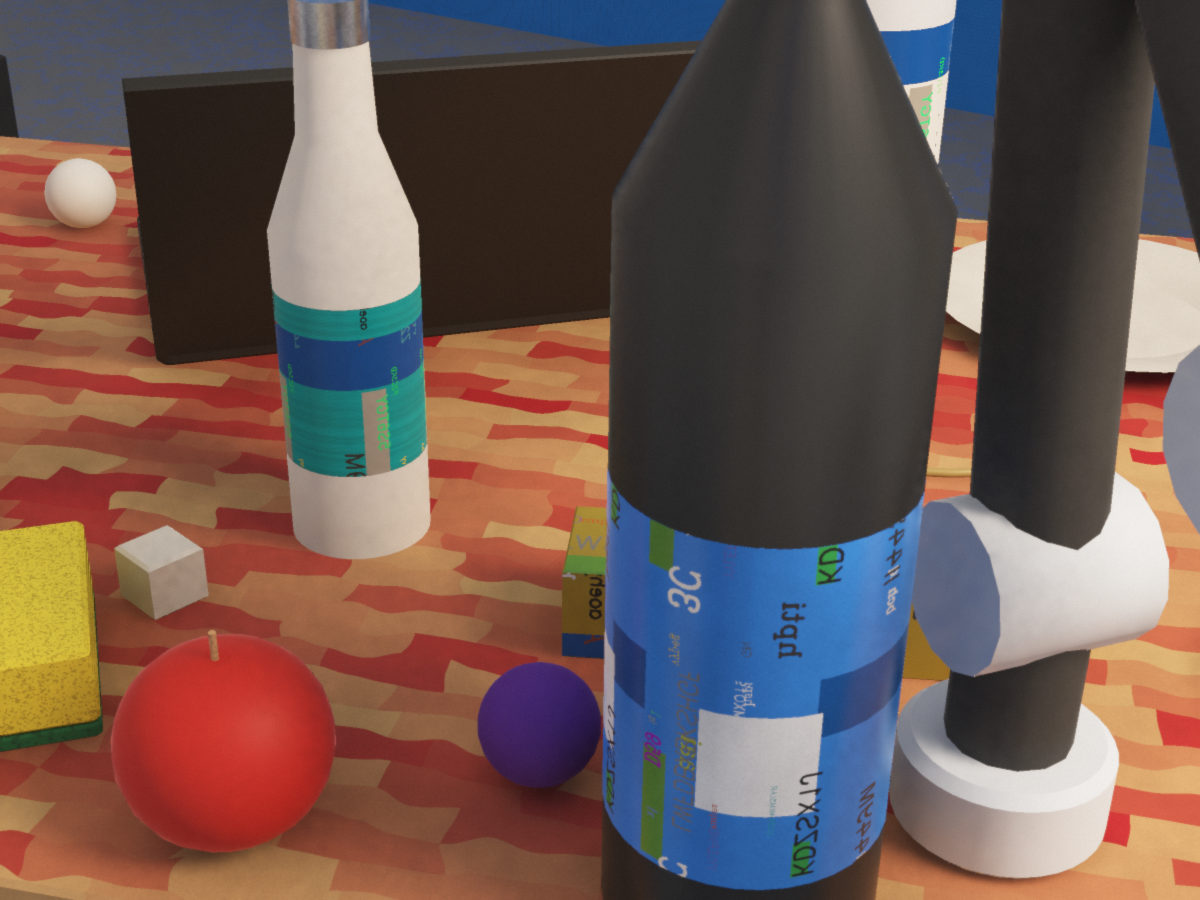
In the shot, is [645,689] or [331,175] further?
[331,175]

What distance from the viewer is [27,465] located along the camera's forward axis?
777 mm

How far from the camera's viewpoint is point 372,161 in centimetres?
64.5

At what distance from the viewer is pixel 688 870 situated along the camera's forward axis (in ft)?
1.582

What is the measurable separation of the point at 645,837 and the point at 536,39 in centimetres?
451.7

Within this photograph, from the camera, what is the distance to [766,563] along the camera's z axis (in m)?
0.427

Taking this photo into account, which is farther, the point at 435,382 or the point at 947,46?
the point at 947,46

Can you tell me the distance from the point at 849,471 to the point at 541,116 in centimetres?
41.4

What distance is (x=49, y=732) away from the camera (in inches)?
23.40

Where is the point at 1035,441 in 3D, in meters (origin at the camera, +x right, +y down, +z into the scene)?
(0.127, -0.002, 0.486)

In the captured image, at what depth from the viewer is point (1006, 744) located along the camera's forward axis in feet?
1.745

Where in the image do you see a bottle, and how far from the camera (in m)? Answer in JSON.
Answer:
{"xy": [347, 304], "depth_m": 0.653}

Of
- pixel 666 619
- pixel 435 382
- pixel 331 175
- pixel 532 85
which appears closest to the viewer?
pixel 666 619

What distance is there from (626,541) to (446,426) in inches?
14.81

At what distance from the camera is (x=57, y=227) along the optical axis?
1048 mm

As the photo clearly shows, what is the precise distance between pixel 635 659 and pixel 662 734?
23 millimetres

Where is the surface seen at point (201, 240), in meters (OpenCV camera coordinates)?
(-0.192, -0.101, 0.801)

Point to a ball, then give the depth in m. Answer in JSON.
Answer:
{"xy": [80, 193], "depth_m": 1.020}

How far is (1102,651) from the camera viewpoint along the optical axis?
25.80 inches
